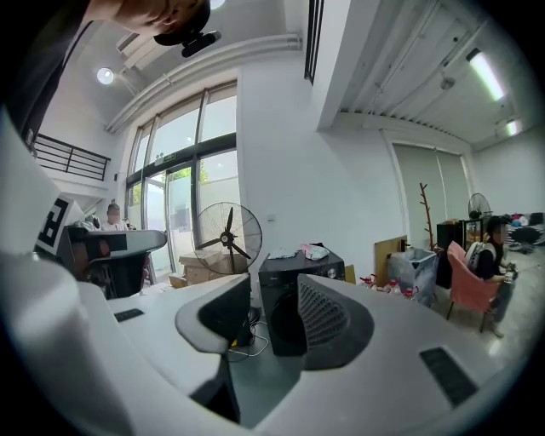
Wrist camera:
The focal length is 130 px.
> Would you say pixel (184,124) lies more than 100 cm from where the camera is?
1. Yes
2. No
1.
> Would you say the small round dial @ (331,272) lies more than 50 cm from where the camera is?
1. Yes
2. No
1.
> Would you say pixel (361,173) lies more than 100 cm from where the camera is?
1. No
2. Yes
2.
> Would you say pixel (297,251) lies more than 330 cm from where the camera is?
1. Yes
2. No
2.
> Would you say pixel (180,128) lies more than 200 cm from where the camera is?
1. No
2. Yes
2.
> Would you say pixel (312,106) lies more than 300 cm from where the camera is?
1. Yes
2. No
2.
